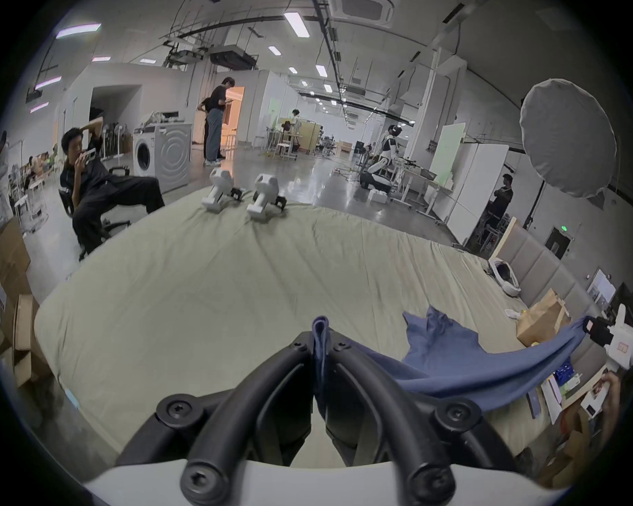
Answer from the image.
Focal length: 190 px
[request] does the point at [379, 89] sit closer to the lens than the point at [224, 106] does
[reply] No
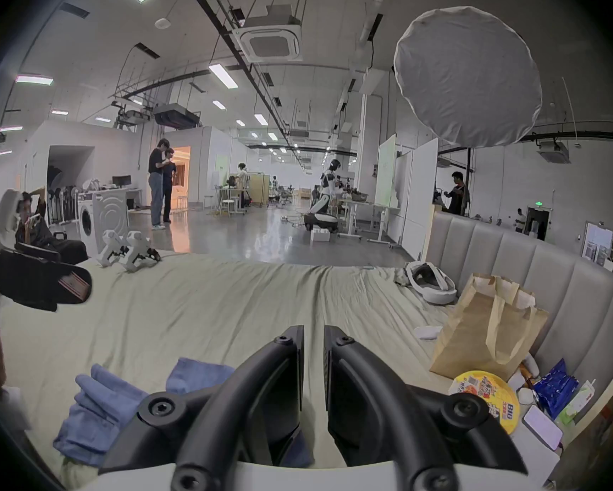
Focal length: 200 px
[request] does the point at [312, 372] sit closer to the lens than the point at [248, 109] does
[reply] Yes
